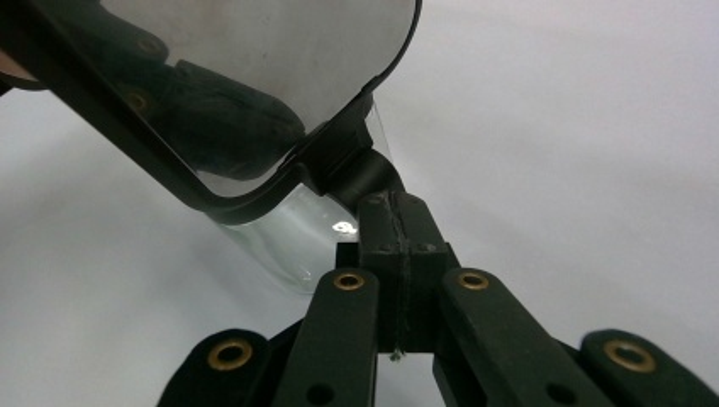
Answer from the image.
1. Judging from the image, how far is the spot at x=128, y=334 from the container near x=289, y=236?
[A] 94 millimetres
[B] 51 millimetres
[A]
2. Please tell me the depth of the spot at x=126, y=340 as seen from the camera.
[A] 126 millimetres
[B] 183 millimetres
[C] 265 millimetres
[B]
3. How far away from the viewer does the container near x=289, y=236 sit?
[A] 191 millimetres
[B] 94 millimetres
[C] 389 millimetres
[A]
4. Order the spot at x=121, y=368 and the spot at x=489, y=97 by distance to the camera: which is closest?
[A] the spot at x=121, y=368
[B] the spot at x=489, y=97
[A]
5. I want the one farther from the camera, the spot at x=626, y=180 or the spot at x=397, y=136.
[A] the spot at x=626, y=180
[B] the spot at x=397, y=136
[B]
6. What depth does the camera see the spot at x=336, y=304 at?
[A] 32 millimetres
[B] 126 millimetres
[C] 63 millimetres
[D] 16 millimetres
[C]
